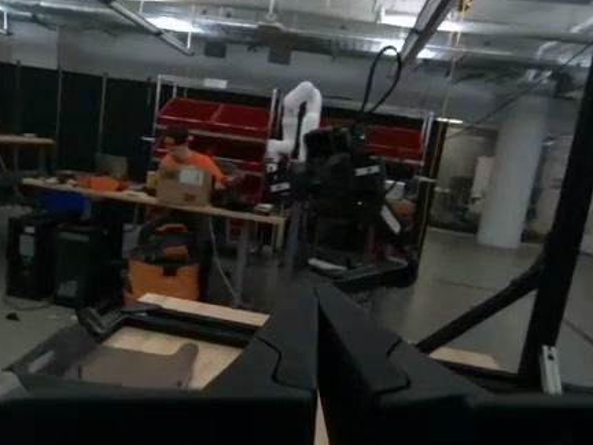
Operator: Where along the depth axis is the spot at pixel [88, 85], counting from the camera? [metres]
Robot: around 4.447m
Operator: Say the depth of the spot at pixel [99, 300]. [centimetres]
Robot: around 289.0cm
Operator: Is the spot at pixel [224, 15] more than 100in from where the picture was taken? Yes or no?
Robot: yes
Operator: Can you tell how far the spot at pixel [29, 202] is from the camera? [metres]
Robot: around 3.446m
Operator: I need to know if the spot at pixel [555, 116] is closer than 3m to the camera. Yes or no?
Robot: no
